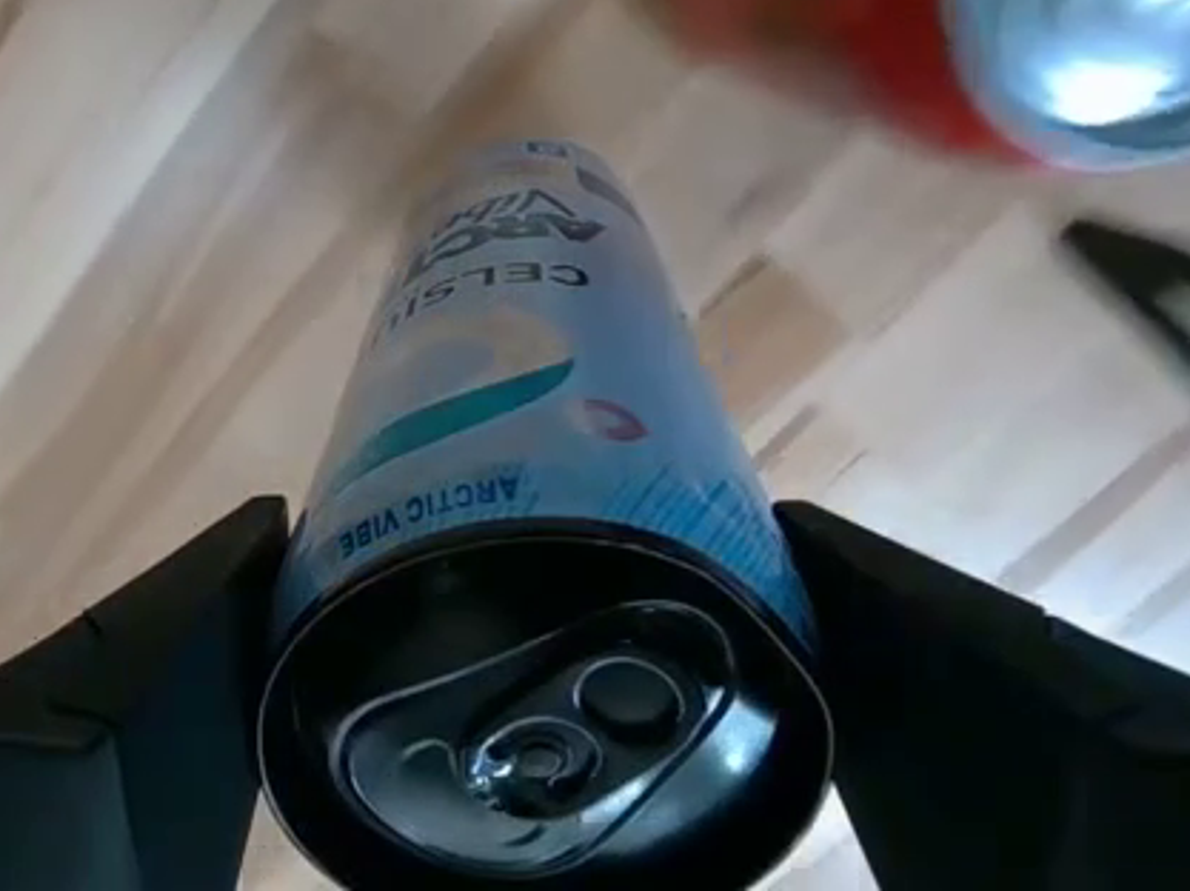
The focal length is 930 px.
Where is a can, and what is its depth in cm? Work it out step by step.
Pixel: (546, 718)
Edge pixels: (303, 514), (769, 514)
Size in pixels = 769 - 303 = 466 px
True size ~ 4.6 cm
Distance from the camera = focal length * true size / size in pixels = 930 * 4.6 / 466 = 9.2 cm
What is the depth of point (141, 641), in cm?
7.0
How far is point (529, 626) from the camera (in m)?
0.081
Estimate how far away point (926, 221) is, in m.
0.242
